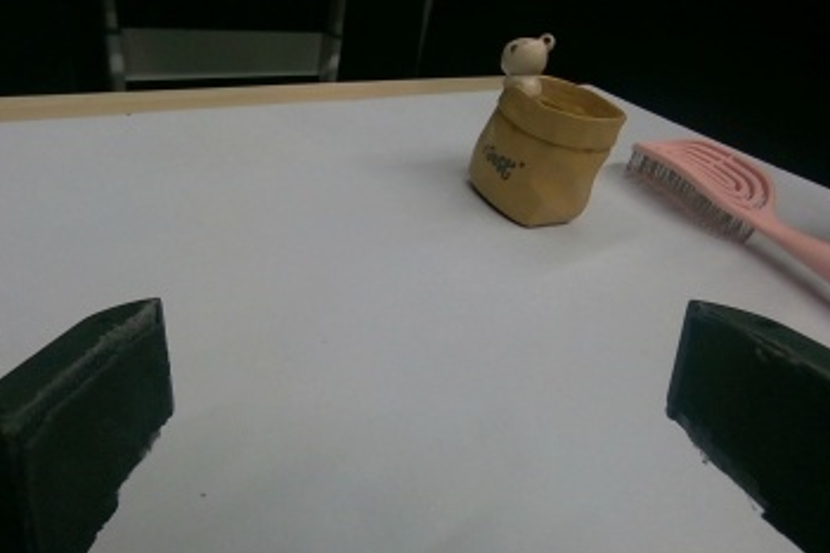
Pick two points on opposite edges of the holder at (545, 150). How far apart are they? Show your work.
True size ≈ 10.3 cm
Edge pixels: (507, 217), (566, 80)
Size in the image = √((566 − 507)² + (217 − 80)²) = 149 px
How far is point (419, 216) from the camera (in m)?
0.327
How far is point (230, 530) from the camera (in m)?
0.157
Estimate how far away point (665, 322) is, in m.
0.287
